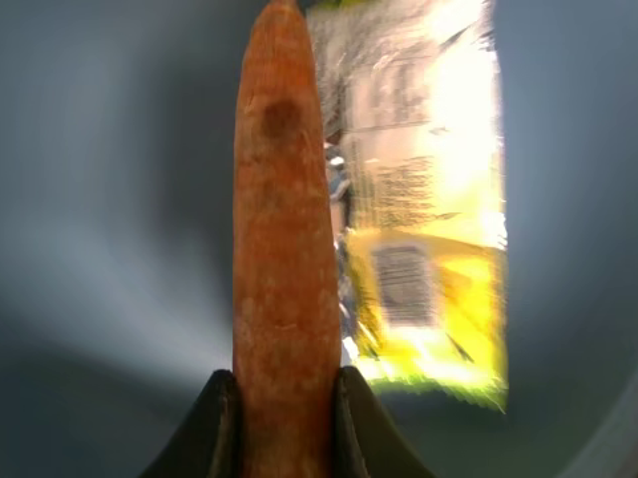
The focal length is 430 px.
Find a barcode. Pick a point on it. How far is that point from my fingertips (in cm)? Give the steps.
Where the fingertips would meet: pixel (274, 392), depth ≈ 9.5 cm
Barcode: pixel (400, 260), depth ≈ 13.1 cm
Forward = object depth - fingertip depth = 13.1 - 9.5 = 3.6 cm
Right of the fingertips ≈ 3.8 cm
Down from the fingertips ≈ -2.7 cm
Distance = √(forward² + right² + down²) = √(3.6² + 3.8² + (-2.7)²) = 5.9 cm
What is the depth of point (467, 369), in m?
0.131
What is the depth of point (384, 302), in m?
0.132
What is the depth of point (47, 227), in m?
0.135
